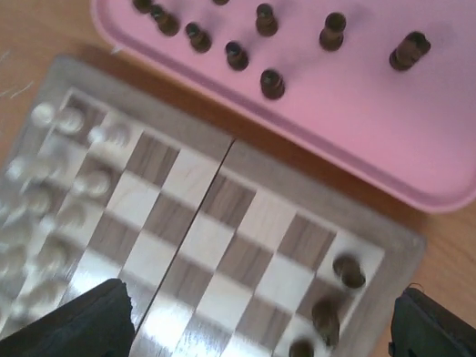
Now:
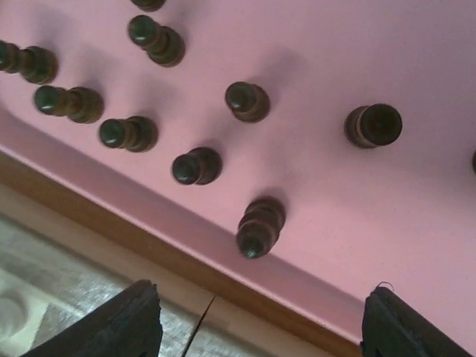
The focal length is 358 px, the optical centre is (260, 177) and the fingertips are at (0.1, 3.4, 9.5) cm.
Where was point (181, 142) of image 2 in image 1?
[225, 47]
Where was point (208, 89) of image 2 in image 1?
[243, 18]
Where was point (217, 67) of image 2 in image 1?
[248, 6]
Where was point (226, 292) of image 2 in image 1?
[243, 136]
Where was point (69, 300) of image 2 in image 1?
[156, 127]
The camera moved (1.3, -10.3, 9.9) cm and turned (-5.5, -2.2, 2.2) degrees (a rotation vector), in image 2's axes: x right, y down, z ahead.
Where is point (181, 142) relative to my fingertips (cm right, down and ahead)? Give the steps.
In image 1: (225, 47)
Lens distortion: small
Corrected for the turn = (225, 47) rotated by (5.5, 2.2, -2.2) degrees = (232, 8)
Disparity in y = 8 - 142 = -134 px
Pixels from centre = 8 - 177 = -169 px
Depth = (focal length · move down - pixels from centre · move ahead) / disparity = (358 · (-10.3) - (-169) · 9.9) / (-134) = (-3687.4 - (-1673.1)) / (-134) = -2014.3 / (-134) = 15.0 cm
Right of the camera = (x - centre x) · depth / focal length = (181 - 260) · 15.0 / 358 = -3.3 cm
Down from the camera = (y - centre y) · depth / focal length = (142 - 177) · 15.0 / 358 = -1.5 cm
Offset = (right, down, depth) - fingertips = (-3.3, -1.5, 15.0) - (0.1, 3.4, 9.5) = (-3.4, -4.9, 5.5) cm
Between the fingers? no
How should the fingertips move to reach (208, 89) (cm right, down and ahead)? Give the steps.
In image 1: (243, 18)
Lens distortion: small
Corrected for the turn = (243, 18) rotated by (5.5, 2.2, -2.2) degrees = (249, -24)
Disparity in y = -24 - 89 = -113 px
Pixels from centre = -24 - 177 = -201 px
Depth = (focal length · move down - pixels from centre · move ahead) / disparity = (358 · (-10.3) - (-201) · 9.9) / (-113) = (-3687.4 - (-1989.9)) / (-113) = -1697.5 / (-113) = 15.0 cm
Right of the camera = (x - centre x) · depth / focal length = (208 - 260) · 15.0 / 358 = -2.2 cm
Down from the camera = (y - centre y) · depth / focal length = (89 - 177) · 15.0 / 358 = -3.7 cm
Offset = (right, down, depth) - fingertips = (-2.2, -3.7, 15.0) - (0.1, 3.4, 9.5) = (-2.3, -7.1, 5.5) cm
Between the fingers? no
